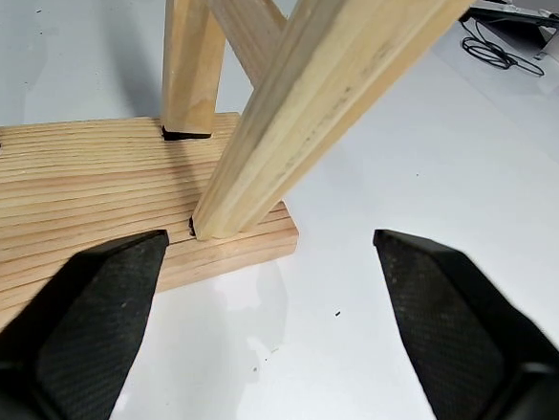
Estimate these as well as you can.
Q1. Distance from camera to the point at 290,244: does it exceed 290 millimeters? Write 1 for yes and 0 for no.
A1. 0

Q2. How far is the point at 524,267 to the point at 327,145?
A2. roughly 258 millimeters

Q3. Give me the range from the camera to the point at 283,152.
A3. The point at 283,152 sits about 105 millimeters away.

